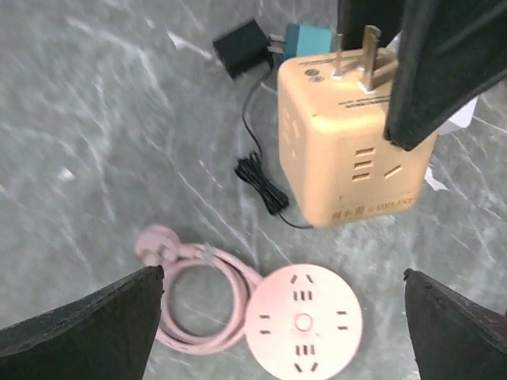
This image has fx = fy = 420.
(1) Tell me: right or left, which way does the tan cube adapter have to move to be centred across the width of the photo?
A) right B) left
Solution: B
(2) Does moving the gripper forward 3 centimetres result in the fingertips passing the tan cube adapter?
A) Yes B) No
Solution: B
